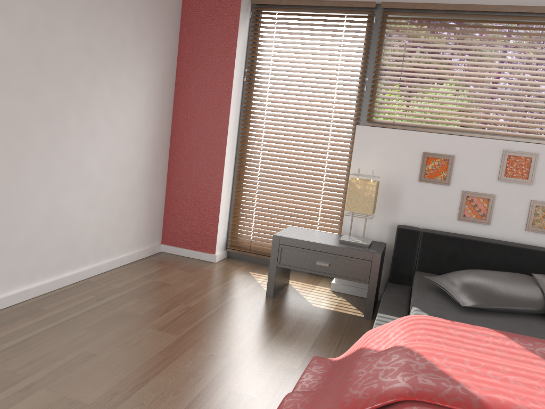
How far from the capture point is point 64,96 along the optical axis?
2.67 m

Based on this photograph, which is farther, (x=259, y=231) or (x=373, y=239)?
(x=259, y=231)

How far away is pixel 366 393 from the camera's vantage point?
1.49 metres

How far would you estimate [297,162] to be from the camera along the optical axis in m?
3.73

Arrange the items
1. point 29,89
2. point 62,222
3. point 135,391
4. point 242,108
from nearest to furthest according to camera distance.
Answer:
1. point 135,391
2. point 29,89
3. point 62,222
4. point 242,108

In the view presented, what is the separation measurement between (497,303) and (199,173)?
92.9 inches

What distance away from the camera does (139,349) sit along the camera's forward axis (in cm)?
220

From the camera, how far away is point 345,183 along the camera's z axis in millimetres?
3620

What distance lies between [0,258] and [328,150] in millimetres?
2344

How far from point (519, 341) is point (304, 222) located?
6.62 feet

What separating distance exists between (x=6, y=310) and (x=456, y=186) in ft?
9.09

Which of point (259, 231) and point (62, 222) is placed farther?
point (259, 231)

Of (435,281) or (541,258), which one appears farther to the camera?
(541,258)

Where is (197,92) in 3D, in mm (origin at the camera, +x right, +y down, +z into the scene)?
(-596, -887, 3735)

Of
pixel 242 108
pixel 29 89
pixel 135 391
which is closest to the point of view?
pixel 135 391

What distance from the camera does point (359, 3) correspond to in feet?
11.3

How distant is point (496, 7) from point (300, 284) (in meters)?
2.34

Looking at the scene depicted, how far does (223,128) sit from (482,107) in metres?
1.90

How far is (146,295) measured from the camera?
2.90 metres

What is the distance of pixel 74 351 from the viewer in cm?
211

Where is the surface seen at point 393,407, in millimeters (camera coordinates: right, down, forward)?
(361, 605, 1406)

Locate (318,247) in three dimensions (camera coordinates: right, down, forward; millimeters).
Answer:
(292, 275, 2993)

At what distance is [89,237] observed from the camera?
3.07 meters
